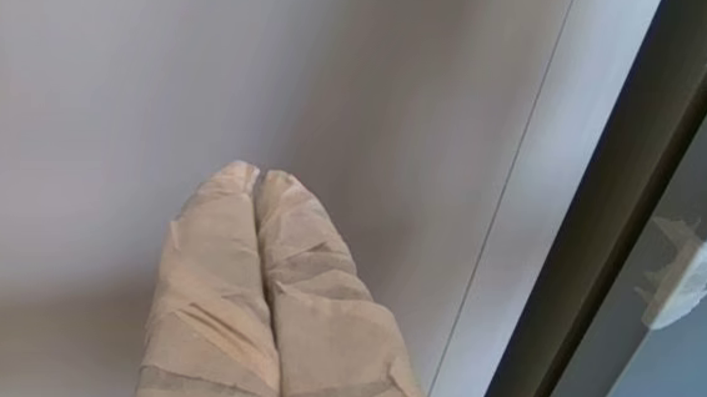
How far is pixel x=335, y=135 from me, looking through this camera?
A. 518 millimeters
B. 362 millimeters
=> A
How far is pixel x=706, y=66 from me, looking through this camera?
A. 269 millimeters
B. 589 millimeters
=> B
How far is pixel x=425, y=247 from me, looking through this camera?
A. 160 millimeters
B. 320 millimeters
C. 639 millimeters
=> C
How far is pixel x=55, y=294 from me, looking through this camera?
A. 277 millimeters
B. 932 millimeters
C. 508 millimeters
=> C
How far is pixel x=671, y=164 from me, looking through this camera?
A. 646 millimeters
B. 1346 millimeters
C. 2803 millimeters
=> A
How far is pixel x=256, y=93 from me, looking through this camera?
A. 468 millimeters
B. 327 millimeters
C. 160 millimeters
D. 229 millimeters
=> A
